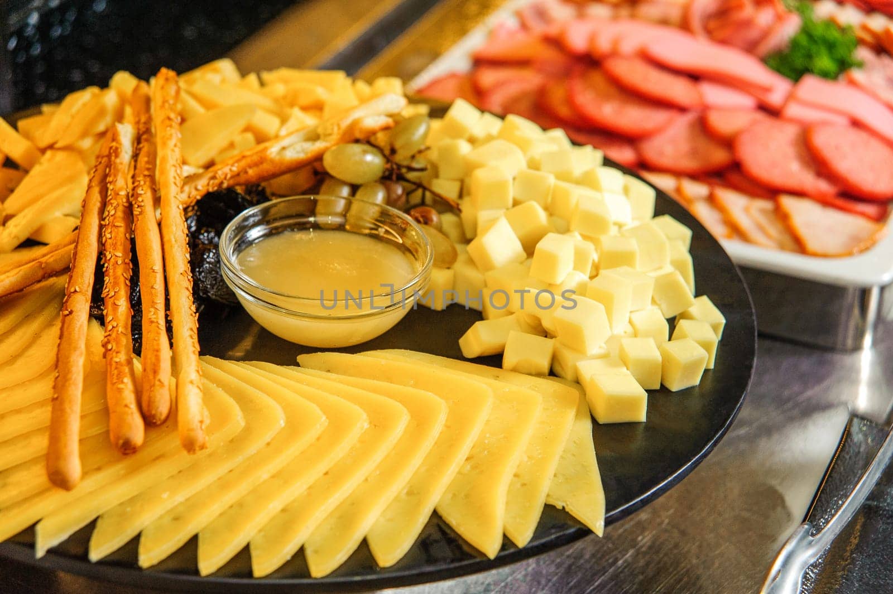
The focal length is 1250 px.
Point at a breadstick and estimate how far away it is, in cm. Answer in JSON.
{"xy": [178, 260], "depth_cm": 50.9}
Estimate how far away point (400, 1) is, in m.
0.949
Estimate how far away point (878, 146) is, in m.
0.759
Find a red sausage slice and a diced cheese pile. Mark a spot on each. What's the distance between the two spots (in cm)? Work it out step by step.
Red sausage slice: at (615, 106), depth: about 78.2 cm
Diced cheese pile: at (567, 265), depth: about 53.9 cm
Difference across the image: about 11.8 cm
Depth difference = 78.2 - 53.9 = 24.3 cm
Straight-line distance = sqrt(difference across the image^2 + depth difference^2) = sqrt(11.8^2 + 24.3^2) = 27.0 cm
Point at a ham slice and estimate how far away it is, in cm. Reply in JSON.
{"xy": [711, 62], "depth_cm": 81.7}
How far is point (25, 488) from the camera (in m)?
0.443
